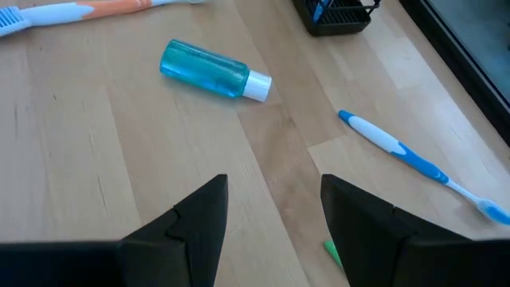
Give me the side offset to the basket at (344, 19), measured from the fingertips.
[1] left: 9 cm
[2] right: 9 cm
[2]
On which side, left or right, of the fingers is the blue toothbrush at (370, 131)?
[1] left
[2] right
[2]
What's the approach distance from the fingertips to the small teal tube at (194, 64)?
[1] 23 cm
[2] 42 cm
[3] 12 cm
[4] 7 cm
[3]
How far does the hand need to go straight ahead to be even with the basket?
[1] 5 cm
[2] 10 cm
[3] 22 cm
[3]
left or right to line up w/ the small teal tube?
[1] right
[2] left
[2]
